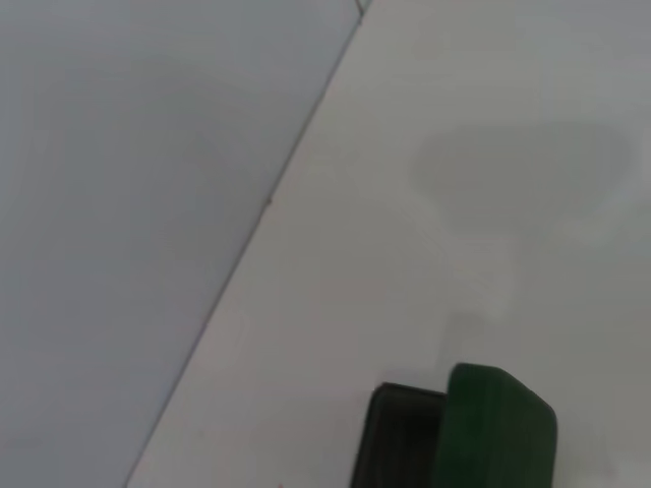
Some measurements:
does the camera sit more than 32 centimeters from the spot at pixel <56, 309>
Answer yes or no. -> no
Give me the difference in range between the spot at pixel <272, 93> and the spot at pixel <532, 332>, the first being farther. -> 6.1 centimeters
Between the spot at pixel <635, 65> and the spot at pixel <592, 470>, which is further from where the shot was taken? -> the spot at pixel <635, 65>
How far does the spot at pixel <521, 276> lie from the point of view of this shot? -> 28.6 centimeters
Tell me how far into the scene the spot at pixel <74, 207> sits, measured from the camera. -> 24.5 centimeters
How far would I have to move to get from the spot at pixel <592, 470> to the spot at pixel <635, 65> in a straight line? -> 19.7 centimeters
